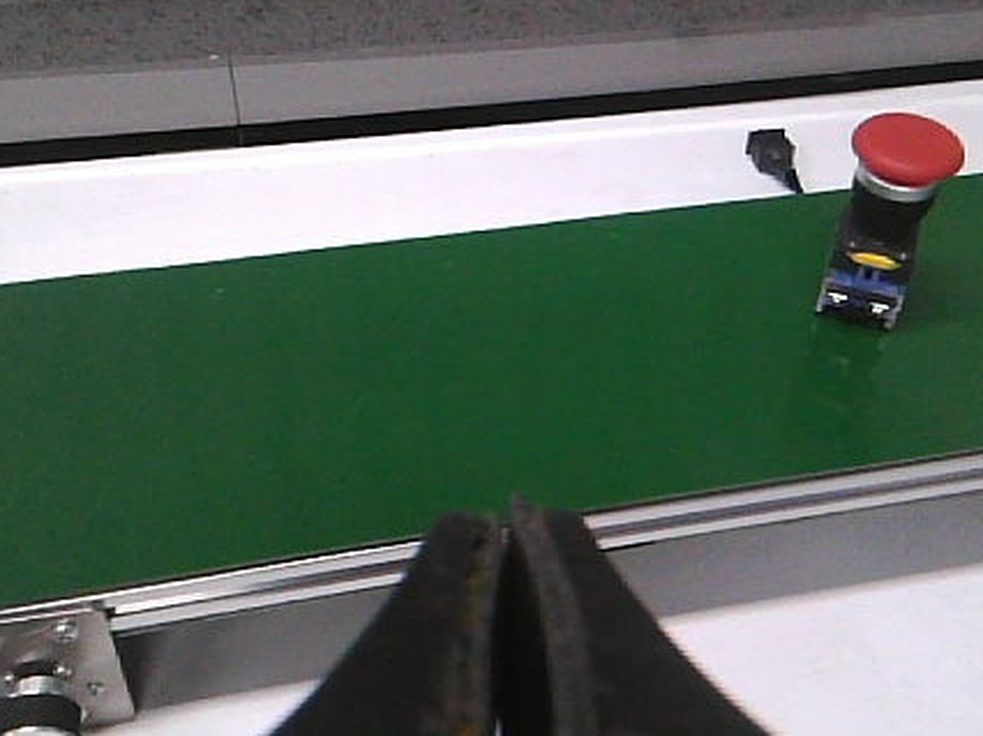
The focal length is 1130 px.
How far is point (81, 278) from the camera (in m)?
0.44
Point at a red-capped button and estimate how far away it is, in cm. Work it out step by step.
Location: (905, 148)
Endpoints: (854, 149), (963, 149)
Apparent span = 963 - 854 = 109 px
Actual span ≈ 3.7 cm
Distance = focal length · actual span / apparent span = 1130 · 3.7 / 109 = 38.4 cm
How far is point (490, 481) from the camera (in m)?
0.38
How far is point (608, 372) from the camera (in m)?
0.41
